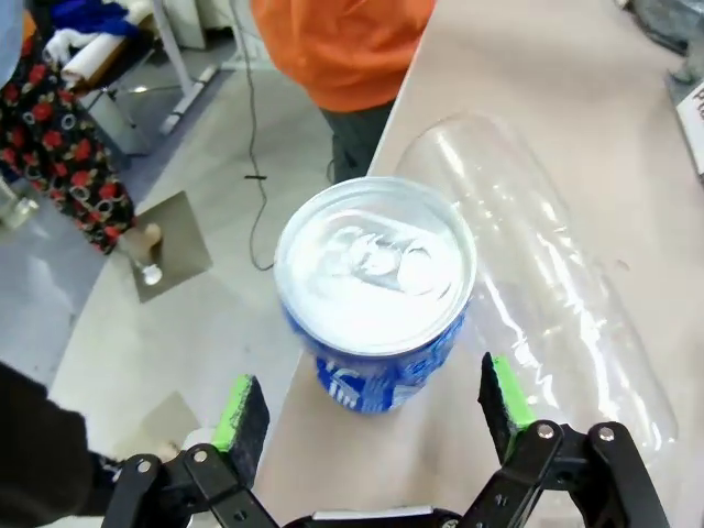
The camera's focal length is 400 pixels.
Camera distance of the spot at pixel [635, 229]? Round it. The camera is separated from the spot at pixel [635, 229] by 24 centimetres.
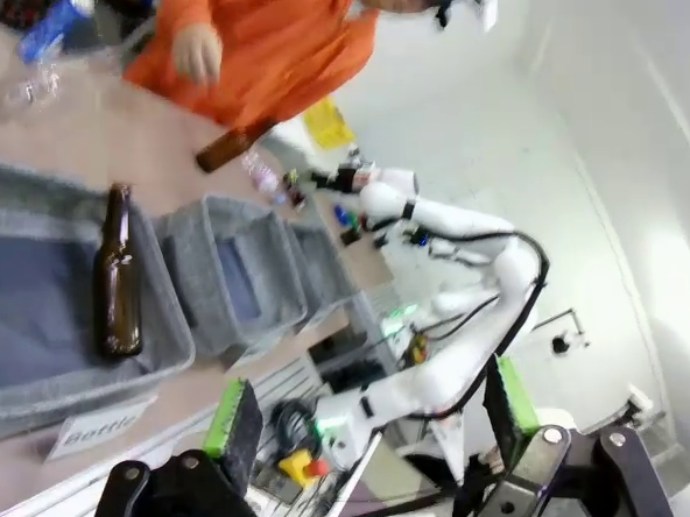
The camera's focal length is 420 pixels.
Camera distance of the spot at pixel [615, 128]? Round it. The camera is separated from the spot at pixel [615, 128] by 228 centimetres.
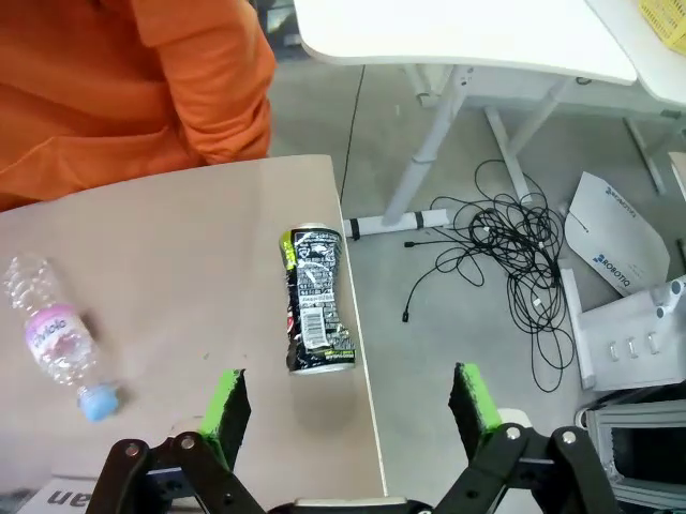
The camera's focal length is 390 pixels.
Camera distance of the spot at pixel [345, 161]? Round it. The camera is separated from the spot at pixel [345, 161] by 136 centimetres.
